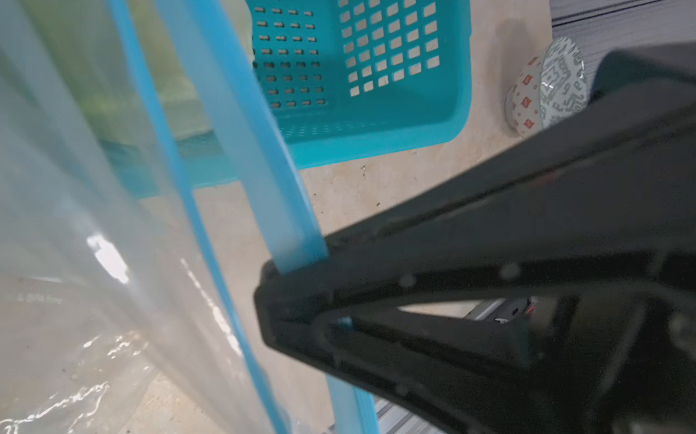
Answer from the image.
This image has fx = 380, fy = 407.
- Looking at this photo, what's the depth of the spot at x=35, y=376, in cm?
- Estimated at 18.8 cm.
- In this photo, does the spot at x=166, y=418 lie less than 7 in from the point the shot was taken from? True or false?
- False
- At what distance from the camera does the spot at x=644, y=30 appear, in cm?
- Somewhere near 56.2 cm.
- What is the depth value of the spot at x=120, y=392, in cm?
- The camera is 21.9 cm from the spot at x=120, y=392.
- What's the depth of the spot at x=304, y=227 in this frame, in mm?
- About 87 mm from the camera.
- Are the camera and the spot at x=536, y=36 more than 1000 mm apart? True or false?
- False
